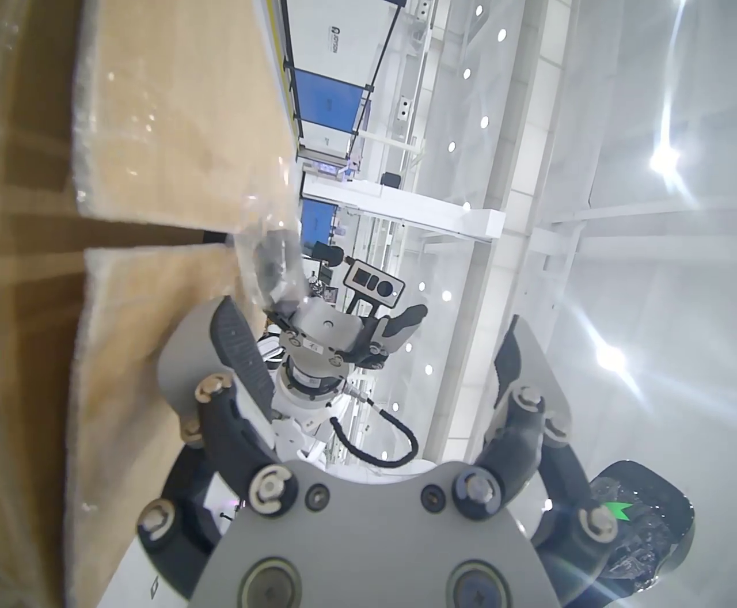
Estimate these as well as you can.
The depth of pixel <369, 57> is 294.8 centimeters.
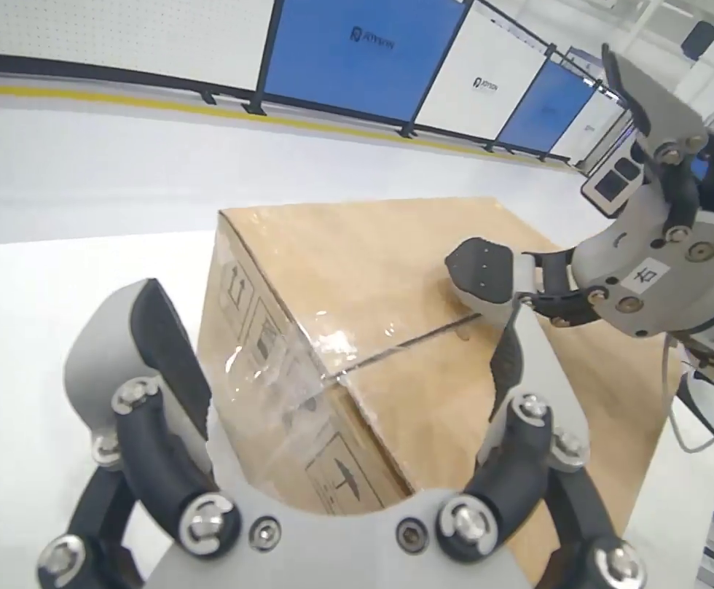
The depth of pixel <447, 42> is 267.9 centimeters.
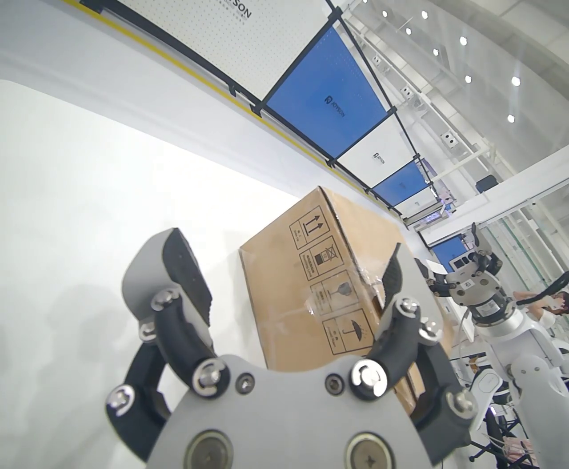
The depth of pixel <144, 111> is 117.9 centimeters.
